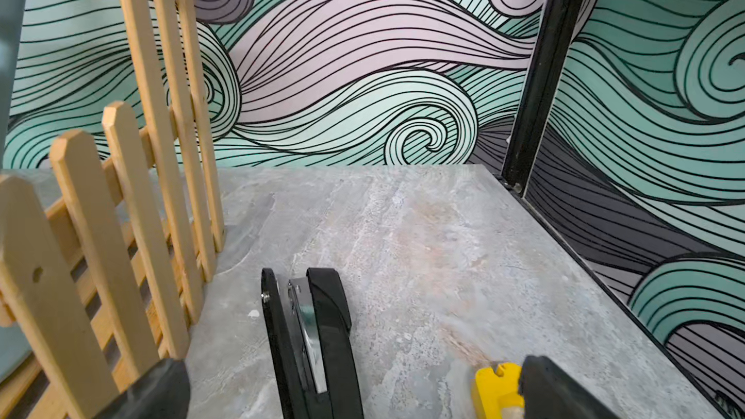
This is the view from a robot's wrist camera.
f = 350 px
The stapler at (315,353) is on the left or the right of the end effector? Reply in plain English. Answer: I'd say left.
Approach-axis distance from fingertips to the stapler at (315,353), please. Reply in plain English. Answer: The stapler at (315,353) is 8.8 cm ahead.
